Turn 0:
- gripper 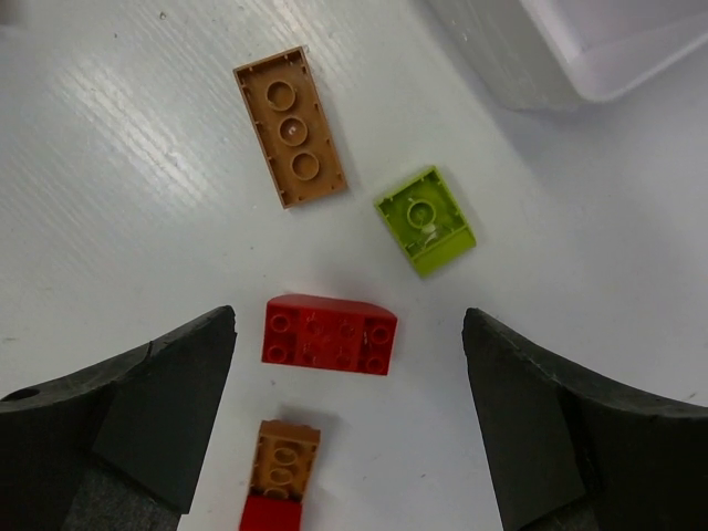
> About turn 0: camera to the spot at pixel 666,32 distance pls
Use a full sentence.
The camera's distance to the spot at pixel 666,32 comes out to 0.146 m.
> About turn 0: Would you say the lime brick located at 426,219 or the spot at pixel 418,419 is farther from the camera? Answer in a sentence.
Between the lime brick located at 426,219 and the spot at pixel 418,419, the object deeper in the scene is the spot at pixel 418,419.
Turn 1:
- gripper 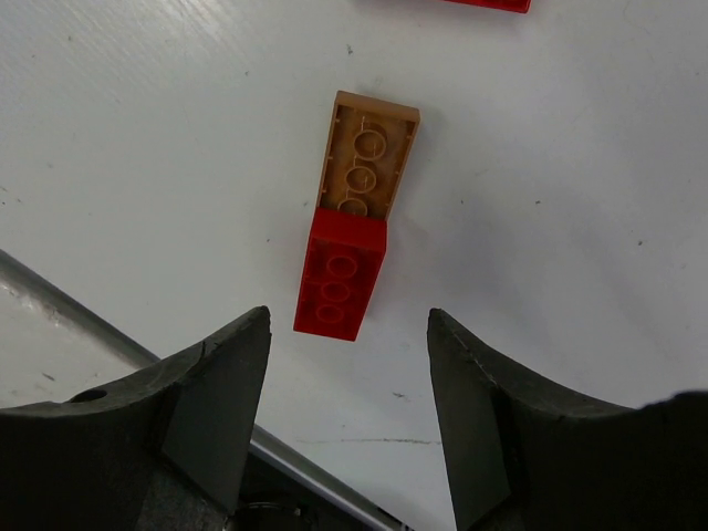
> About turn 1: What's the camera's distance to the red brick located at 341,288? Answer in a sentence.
The red brick located at 341,288 lies at roughly 0.195 m from the camera.
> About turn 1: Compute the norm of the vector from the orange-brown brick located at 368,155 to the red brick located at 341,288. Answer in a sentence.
In the real scene, the orange-brown brick located at 368,155 and the red brick located at 341,288 are separated by 0.060 m, point to point.
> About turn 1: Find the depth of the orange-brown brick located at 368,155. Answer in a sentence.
In camera coordinates, the orange-brown brick located at 368,155 has a depth of 0.171 m.
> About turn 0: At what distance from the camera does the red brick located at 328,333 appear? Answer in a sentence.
The depth of the red brick located at 328,333 is 0.212 m.
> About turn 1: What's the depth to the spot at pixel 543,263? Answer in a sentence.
The camera is separated from the spot at pixel 543,263 by 0.216 m.
